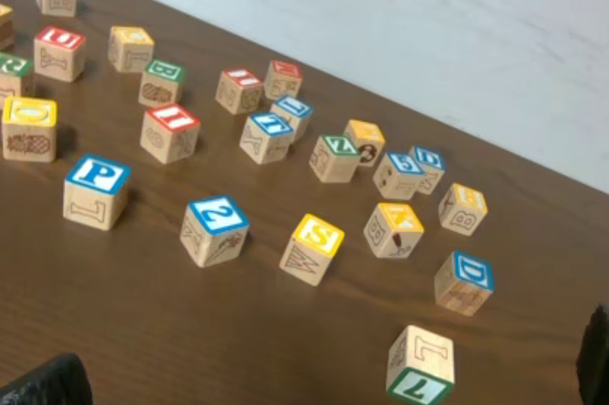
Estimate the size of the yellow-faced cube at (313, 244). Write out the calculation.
Actual size ~ 4.1 cm
Edge pixels: (297, 275), (326, 221)
Apparent size = sqrt((326 - 297)**2 + (275 - 221)**2) = 61 px
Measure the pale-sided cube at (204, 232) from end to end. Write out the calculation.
Actual size ~ 4.5 cm
Edge pixels: (181, 239), (247, 221)
Apparent size = sqrt((247 - 181)**2 + (239 - 221)**2) = 68 px
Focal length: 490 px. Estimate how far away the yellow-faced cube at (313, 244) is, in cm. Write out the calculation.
Distance from the camera = focal length * actual size / apparent size = 490 * 4.1 / 61 = 32.9 cm
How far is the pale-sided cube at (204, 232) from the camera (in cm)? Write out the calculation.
Distance from the camera = focal length * actual size / apparent size = 490 * 4.5 / 68 = 32.4 cm
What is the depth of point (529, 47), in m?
0.55
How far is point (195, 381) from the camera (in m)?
0.25
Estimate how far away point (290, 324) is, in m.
0.30
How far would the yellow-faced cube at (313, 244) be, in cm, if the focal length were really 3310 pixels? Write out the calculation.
Distance from the camera = focal length * actual size / apparent size = 3310 * 4.1 / 61 = 222.5 cm
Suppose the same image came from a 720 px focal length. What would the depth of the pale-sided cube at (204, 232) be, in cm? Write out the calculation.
Distance from the camera = focal length * actual size / apparent size = 720 * 4.5 / 68 = 47.6 cm
